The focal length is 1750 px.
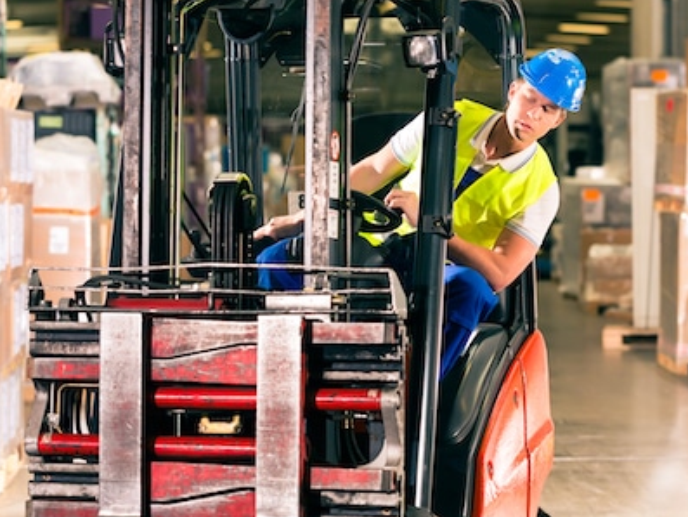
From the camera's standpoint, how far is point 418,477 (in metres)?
4.38

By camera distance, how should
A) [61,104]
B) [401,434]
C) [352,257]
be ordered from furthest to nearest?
[61,104] → [352,257] → [401,434]

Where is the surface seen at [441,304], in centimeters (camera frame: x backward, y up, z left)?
(-449, -12, -25)

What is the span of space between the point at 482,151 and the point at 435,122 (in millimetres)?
512

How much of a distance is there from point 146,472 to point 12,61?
1285 cm

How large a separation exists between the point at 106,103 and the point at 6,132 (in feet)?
14.3

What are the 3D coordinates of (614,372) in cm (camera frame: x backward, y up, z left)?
(-1261, -82, -195)

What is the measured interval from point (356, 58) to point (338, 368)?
0.82m

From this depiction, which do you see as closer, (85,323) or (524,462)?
(85,323)

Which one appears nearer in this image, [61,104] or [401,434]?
[401,434]

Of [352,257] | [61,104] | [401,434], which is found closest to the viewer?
[401,434]

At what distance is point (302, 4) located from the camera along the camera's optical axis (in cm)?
482

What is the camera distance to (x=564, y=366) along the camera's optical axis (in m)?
13.0

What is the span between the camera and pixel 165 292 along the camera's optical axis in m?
3.89

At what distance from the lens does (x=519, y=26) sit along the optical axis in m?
5.33

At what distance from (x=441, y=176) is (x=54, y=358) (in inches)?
45.0

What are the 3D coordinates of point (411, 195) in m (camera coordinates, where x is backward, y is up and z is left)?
(-4.61, 0.17, -0.18)

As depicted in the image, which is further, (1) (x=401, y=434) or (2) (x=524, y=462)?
(2) (x=524, y=462)

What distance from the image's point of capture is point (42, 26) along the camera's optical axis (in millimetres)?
31608

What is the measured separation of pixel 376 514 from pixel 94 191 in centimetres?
658

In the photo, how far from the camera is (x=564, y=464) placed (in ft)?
29.0

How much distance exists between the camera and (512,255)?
4.88 metres

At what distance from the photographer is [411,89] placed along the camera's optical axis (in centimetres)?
658
